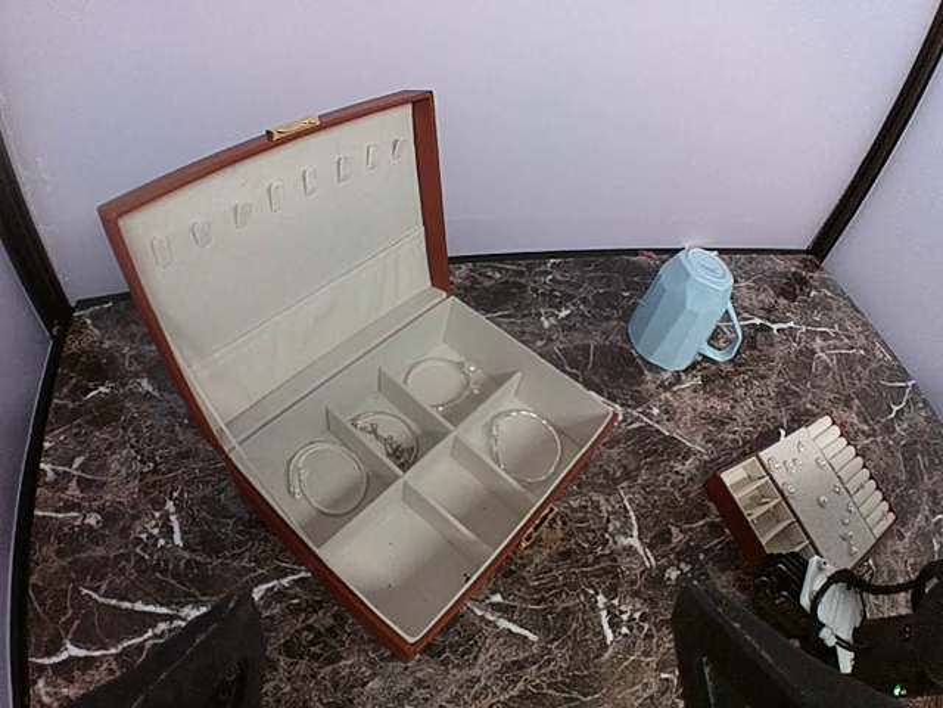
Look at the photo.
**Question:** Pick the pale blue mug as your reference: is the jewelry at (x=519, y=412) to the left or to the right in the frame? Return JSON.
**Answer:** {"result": "left"}

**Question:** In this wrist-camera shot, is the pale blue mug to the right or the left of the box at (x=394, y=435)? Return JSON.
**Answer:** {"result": "right"}

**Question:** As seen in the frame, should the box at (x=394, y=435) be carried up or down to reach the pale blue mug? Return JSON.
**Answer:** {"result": "up"}

